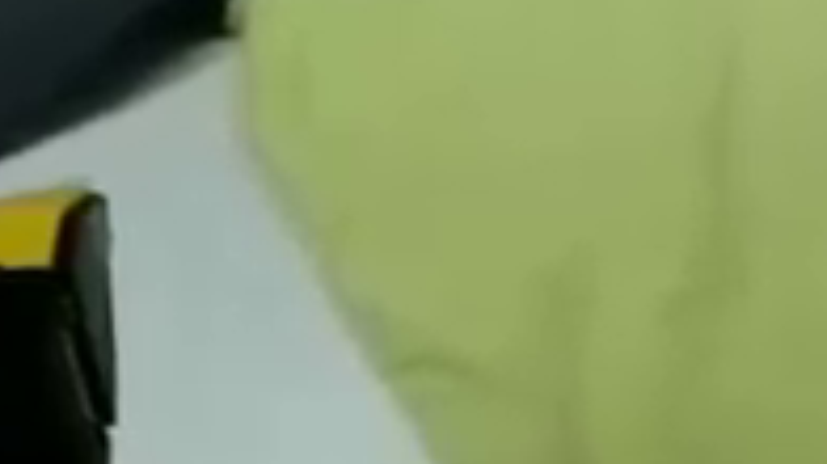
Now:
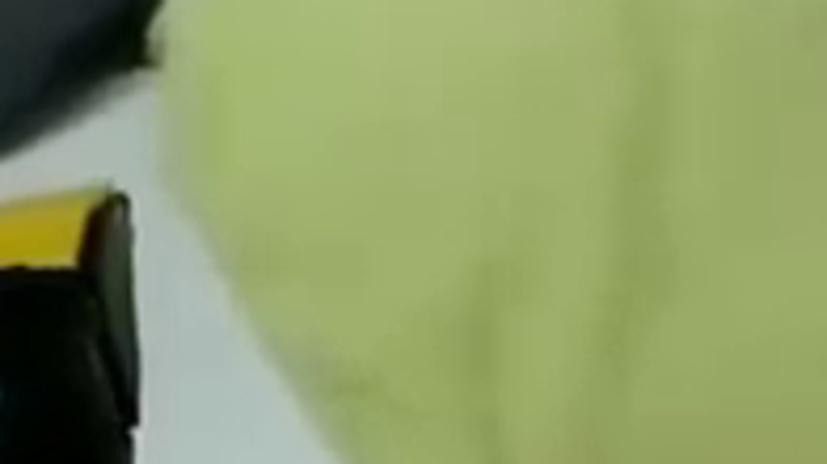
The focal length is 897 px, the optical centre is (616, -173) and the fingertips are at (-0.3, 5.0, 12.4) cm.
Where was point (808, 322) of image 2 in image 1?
out of view
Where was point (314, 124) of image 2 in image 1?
[395, 95]
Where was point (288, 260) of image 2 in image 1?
[364, 230]
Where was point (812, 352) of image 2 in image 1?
out of view
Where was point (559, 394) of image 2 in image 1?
[630, 372]
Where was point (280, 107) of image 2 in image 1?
[361, 77]
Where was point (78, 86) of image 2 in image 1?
[154, 53]
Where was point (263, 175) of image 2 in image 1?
[342, 144]
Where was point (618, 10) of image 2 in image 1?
out of view
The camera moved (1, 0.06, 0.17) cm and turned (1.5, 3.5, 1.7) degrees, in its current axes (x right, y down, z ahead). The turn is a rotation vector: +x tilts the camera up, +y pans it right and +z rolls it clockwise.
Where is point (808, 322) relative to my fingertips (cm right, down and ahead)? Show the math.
Match in image 1: out of view, so can't triangulate
Depth by eye ≈ 19.3 cm
Right of the camera ≈ 4.7 cm
Down from the camera ≈ 12.2 cm
From the fingertips = (right, down, depth) - fingertips = (4.7, 12.2, 19.3) - (-0.3, 5.0, 12.4) = (5.0, 7.2, 6.9) cm
Between the fingers? no
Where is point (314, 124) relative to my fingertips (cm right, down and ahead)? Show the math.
Match in image 1: (395, 95)
Lens distortion: too large to triangulate
Depth by eye ≈ 24.7 cm
Right of the camera ≈ -9.0 cm
Down from the camera ≈ 8.9 cm
From the fingertips = (right, down, depth) - fingertips = (-9.0, 8.9, 24.7) - (-0.3, 5.0, 12.4) = (-8.7, 3.9, 12.3) cm
Between the fingers? no
